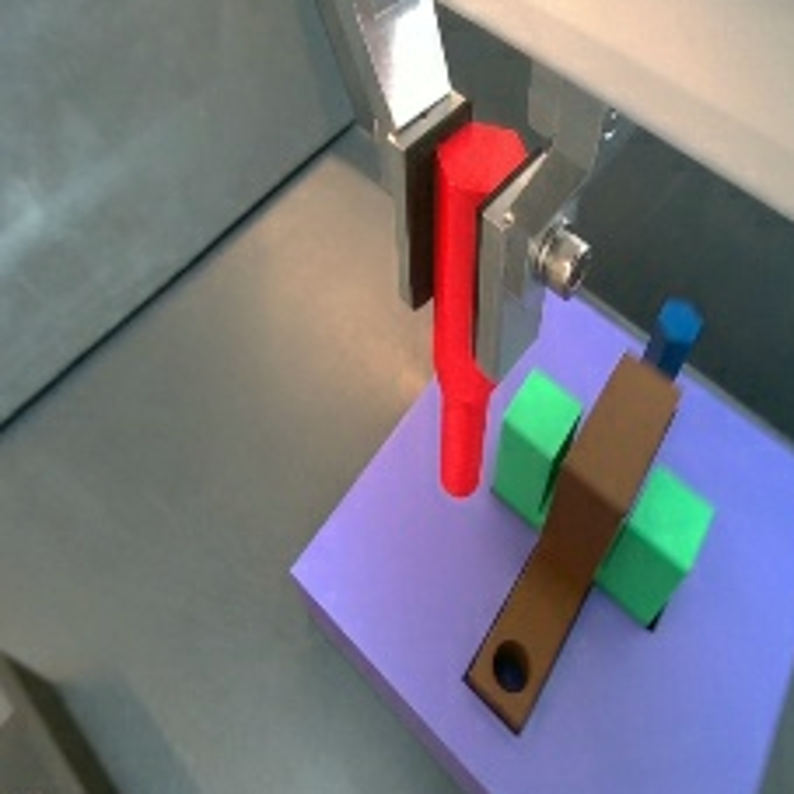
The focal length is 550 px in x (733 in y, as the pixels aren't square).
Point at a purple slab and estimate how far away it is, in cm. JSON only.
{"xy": [638, 750], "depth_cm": 25.8}
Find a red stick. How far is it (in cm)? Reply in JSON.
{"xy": [477, 159], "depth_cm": 12.8}
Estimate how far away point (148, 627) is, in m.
0.329
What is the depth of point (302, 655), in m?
0.325
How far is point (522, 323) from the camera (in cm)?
13.9
